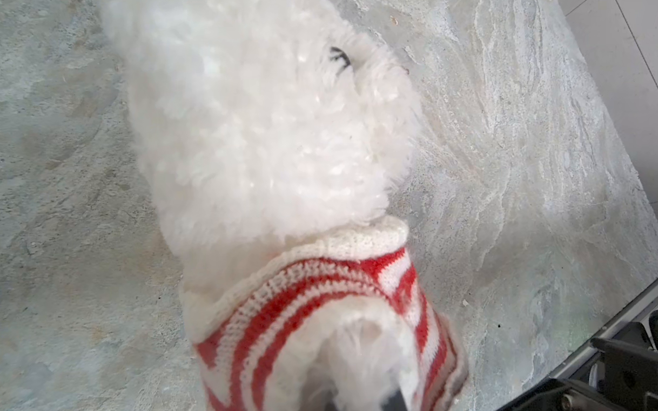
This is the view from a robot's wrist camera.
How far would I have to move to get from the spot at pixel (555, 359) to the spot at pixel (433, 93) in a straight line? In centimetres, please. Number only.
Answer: 30.7
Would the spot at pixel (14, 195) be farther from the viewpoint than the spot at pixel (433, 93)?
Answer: No.
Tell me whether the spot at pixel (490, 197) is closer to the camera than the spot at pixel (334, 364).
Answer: No.
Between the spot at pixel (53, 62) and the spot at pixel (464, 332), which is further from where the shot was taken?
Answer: spot at pixel (464, 332)
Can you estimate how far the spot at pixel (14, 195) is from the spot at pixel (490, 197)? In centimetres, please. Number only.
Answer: 41.7
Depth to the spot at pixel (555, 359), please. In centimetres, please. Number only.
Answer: 38.1
